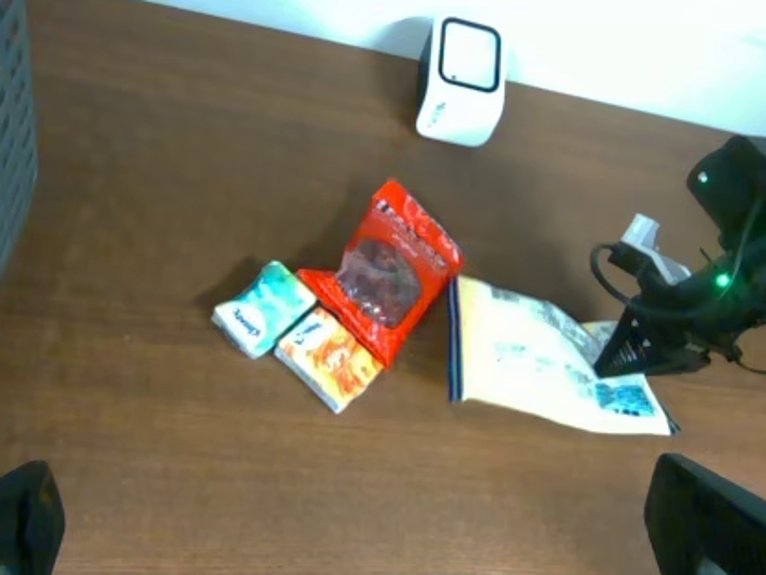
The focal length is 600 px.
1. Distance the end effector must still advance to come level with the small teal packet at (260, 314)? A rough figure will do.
353 millimeters
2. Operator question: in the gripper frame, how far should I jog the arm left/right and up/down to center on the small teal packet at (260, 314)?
left 81 millimeters and down 168 millimeters
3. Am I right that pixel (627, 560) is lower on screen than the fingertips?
yes
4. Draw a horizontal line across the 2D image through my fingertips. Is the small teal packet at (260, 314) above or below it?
above
